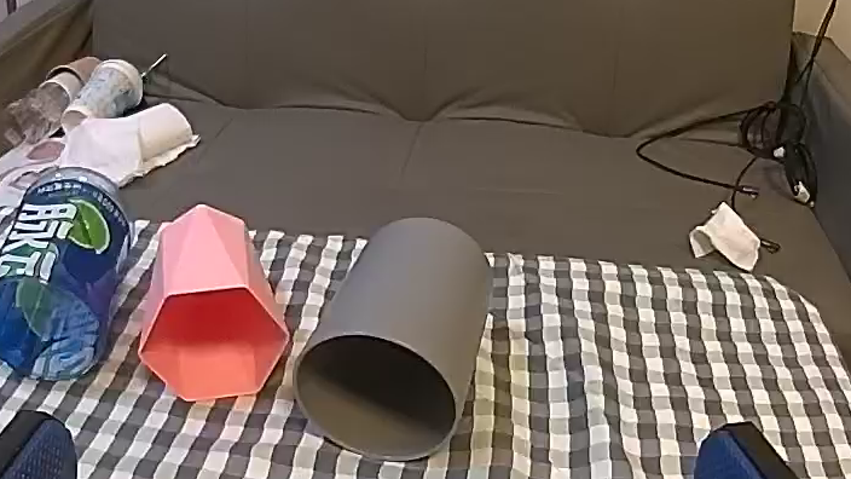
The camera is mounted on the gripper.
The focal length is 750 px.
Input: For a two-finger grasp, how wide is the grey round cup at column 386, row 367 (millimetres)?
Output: About 66 millimetres across.
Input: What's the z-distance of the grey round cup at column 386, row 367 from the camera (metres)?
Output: Somewhere near 0.354 metres.
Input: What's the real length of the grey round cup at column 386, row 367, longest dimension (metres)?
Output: Probably 0.114 metres.
